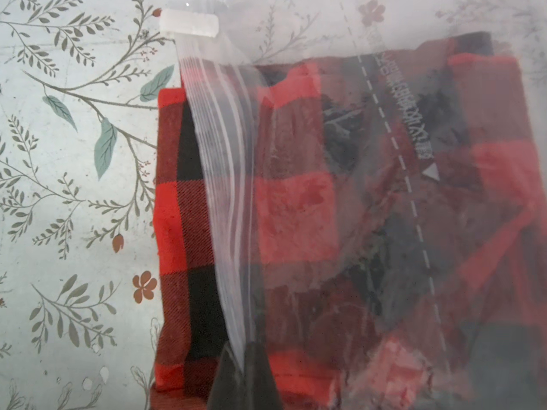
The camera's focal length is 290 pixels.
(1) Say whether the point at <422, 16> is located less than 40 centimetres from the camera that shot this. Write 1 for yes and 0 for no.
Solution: 1
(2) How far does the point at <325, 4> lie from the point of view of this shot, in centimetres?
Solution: 19.1 centimetres
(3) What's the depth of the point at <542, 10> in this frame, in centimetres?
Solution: 18.3 centimetres
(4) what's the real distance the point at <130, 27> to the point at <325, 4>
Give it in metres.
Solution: 0.139 metres
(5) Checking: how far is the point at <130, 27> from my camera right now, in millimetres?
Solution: 200 millimetres
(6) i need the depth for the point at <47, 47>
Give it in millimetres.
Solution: 202 millimetres
